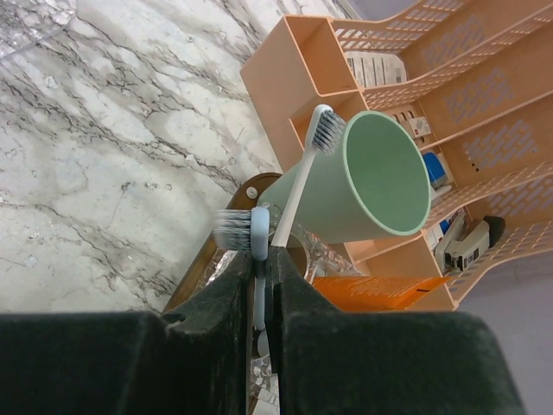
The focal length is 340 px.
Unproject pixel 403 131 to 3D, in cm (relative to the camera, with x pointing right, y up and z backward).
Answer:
(9.0, 5.6, -24.4)

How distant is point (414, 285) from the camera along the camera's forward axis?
179mm

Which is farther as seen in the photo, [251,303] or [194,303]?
[251,303]

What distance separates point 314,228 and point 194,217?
0.383ft

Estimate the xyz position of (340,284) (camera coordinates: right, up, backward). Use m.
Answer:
(0.038, -0.047, -0.210)

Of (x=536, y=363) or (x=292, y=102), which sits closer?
(x=292, y=102)

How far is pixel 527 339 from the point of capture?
40.0 centimetres

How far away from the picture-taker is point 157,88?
31.5 cm

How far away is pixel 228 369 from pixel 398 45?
21.74 inches

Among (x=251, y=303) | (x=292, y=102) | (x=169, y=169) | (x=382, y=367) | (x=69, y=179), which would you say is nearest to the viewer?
(x=382, y=367)

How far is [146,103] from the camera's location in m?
0.305

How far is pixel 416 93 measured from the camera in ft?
1.610

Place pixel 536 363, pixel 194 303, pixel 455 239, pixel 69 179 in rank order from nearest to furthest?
pixel 194 303 < pixel 69 179 < pixel 536 363 < pixel 455 239

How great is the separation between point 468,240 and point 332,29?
12.24 inches

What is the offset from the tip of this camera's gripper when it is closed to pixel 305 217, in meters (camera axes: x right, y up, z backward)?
(0.026, 0.012, -0.095)

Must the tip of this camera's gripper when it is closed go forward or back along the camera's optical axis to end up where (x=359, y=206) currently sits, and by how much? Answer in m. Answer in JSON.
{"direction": "forward", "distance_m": 0.050}

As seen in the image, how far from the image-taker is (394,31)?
445 mm

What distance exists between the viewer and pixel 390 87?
1.277ft

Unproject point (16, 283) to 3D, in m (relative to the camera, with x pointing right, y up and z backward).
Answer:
(-0.172, -0.049, -0.221)

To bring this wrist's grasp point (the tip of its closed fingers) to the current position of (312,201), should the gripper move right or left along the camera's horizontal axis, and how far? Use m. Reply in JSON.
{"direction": "right", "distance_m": 0.030}

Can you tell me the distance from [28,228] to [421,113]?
0.546 meters

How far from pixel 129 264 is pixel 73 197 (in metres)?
0.065

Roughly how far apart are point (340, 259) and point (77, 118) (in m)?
0.233

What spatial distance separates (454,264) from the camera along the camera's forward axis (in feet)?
1.382

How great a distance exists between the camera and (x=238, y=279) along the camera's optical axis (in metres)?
0.100

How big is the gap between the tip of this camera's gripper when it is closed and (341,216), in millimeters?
82

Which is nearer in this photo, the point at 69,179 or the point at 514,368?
the point at 69,179
